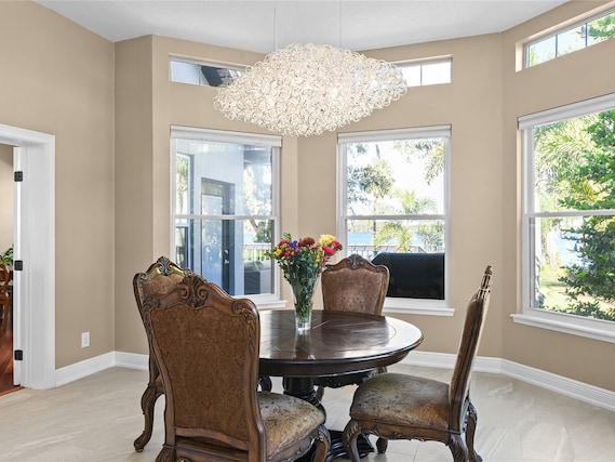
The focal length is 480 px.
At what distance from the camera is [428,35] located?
4.50 metres

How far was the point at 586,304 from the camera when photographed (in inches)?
150

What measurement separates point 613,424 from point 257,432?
271 cm

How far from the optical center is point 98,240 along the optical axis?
15.0ft

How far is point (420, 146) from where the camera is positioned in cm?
477

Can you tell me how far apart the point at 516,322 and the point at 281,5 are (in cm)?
345

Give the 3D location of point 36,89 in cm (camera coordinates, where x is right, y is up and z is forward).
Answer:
(-220, 115, 389)

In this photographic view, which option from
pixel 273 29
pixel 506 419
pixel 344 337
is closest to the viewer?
pixel 344 337

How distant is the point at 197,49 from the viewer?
473 centimetres

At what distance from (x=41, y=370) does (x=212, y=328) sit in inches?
117

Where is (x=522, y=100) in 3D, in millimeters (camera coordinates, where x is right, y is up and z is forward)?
(1932, 1174, 4233)

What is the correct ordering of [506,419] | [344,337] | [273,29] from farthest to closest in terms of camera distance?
[273,29]
[506,419]
[344,337]

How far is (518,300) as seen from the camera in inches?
169

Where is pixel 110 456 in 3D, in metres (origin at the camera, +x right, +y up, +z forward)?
(-1.15, -1.31, 2.79)

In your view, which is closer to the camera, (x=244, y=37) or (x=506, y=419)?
(x=506, y=419)

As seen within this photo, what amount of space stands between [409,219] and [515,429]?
2.23 m

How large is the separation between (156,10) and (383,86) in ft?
7.42

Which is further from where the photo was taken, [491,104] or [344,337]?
[491,104]

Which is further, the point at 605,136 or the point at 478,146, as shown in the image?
the point at 478,146

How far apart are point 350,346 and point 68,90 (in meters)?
3.47

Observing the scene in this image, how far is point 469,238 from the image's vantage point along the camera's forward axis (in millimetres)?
4532

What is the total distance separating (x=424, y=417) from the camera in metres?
2.19

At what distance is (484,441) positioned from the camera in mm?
2938
